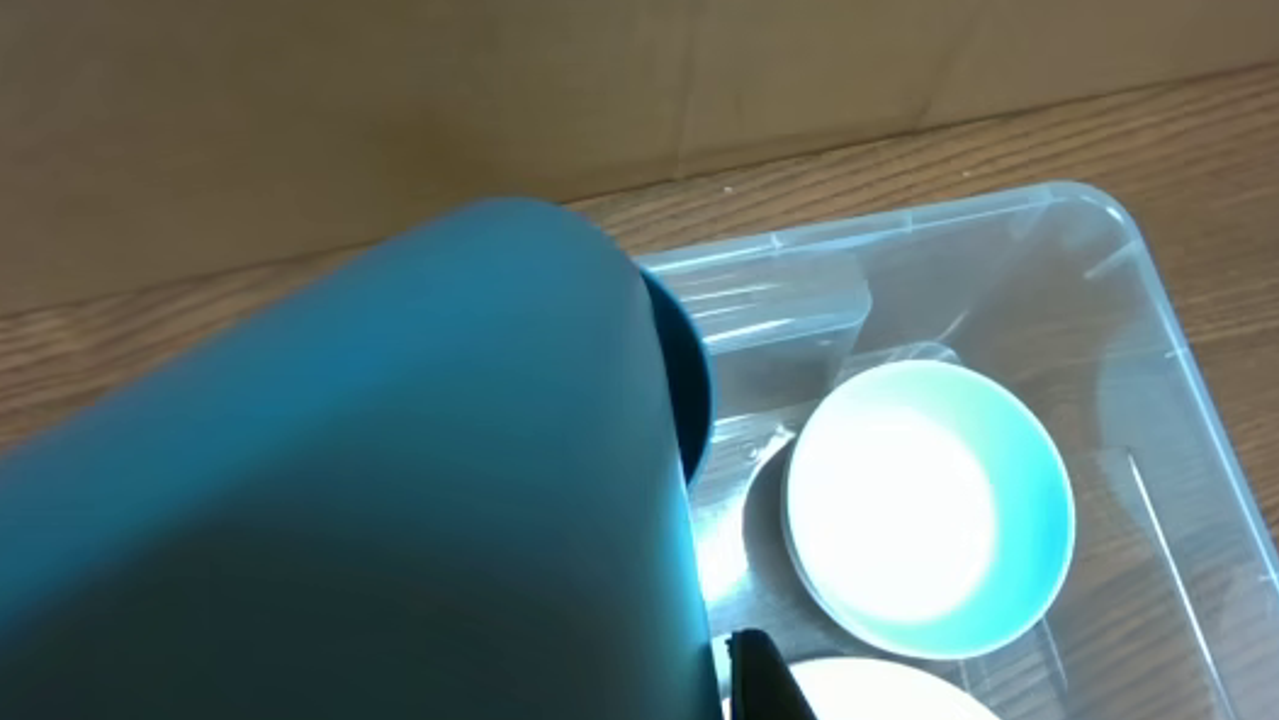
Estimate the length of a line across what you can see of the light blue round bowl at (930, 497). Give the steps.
Physical size ≈ 12.2 cm
Edges: (930, 361), (930, 657)
Apparent size = 657 - 361 = 296 px
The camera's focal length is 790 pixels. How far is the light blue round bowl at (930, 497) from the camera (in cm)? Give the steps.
Depth = focal length · physical size / apparent size = 790 · 12.2 / 296 = 32.6 cm
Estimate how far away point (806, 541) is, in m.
0.336
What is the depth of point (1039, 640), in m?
0.379
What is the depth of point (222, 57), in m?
0.257
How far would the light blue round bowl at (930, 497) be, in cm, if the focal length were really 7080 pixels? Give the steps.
Depth = focal length · physical size / apparent size = 7080 · 12.2 / 296 = 291.8 cm
